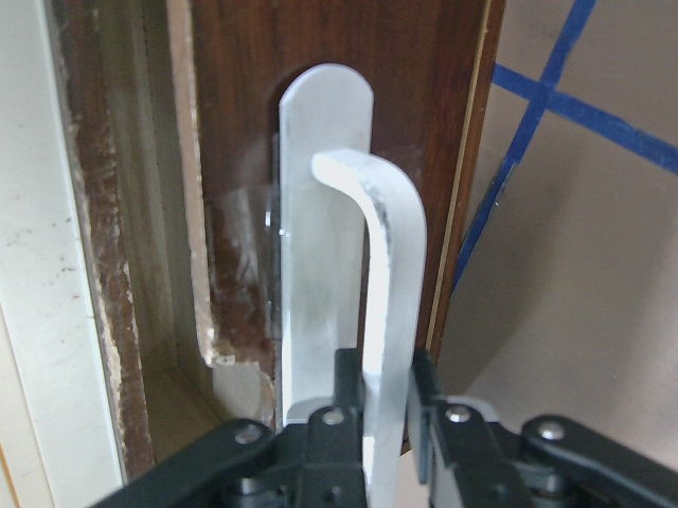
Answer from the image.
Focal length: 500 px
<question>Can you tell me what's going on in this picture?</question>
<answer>A black gripper is closed around a white handle mounted on a dark brown wooden panel that stands open beside a worn frame, with blue tape on the surface to the right.</answer>
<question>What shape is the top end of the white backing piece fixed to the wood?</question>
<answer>Its top end is rounded.</answer>
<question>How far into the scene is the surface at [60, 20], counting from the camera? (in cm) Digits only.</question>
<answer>14.0</answer>
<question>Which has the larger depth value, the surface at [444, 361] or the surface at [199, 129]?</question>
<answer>surface at [444, 361]</answer>
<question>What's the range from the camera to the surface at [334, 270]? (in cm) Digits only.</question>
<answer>14.8</answer>
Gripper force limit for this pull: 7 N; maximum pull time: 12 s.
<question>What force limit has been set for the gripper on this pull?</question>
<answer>The gripper force limit is 7 N.</answer>
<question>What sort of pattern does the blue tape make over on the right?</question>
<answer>The strips of blue tape cross each other in an X-like pattern.</answer>
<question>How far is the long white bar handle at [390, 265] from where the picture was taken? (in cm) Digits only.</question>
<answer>12.1</answer>
